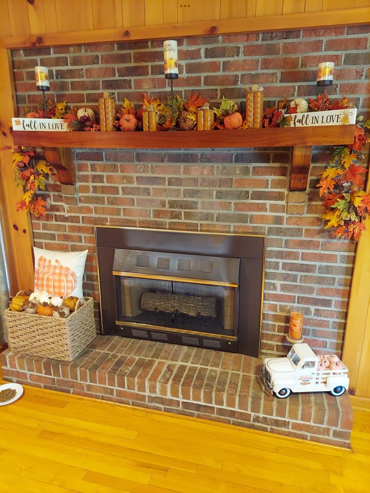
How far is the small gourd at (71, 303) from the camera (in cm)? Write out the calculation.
Edge pixels: (74, 296), (70, 312)
Real span ~ 9.9 cm
Apparent span = sqrt((74 - 70)**2 + (312 - 296)**2) = 16 px
Focal length ~ 360 px
Distance from the camera = focal length * real span / apparent span = 360 * 9.9 / 16 = 222.8 cm
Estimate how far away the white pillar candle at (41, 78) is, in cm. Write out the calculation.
Edge pixels: (41, 66), (43, 91)
Real span ~ 13.5 cm
Apparent span = sqrt((43 - 41)**2 + (91 - 66)**2) = 25 px
Distance from the camera = focal length * real span / apparent span = 360 * 13.5 / 25 = 194.4 cm
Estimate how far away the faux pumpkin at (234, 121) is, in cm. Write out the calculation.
Edge pixels: (223, 120), (243, 120)
Real span ~ 9.7 cm
Apparent span = 243 - 223 = 20 px
Distance from the camera = focal length * real span / apparent span = 360 * 9.7 / 20 = 174.6 cm
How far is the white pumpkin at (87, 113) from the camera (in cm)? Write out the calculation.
Edge pixels: (76, 114), (95, 114)
Real span ~ 10.4 cm
Apparent span = 95 - 76 = 19 px
Distance from the camera = focal length * real span / apparent span = 360 * 10.4 / 19 = 197.1 cm
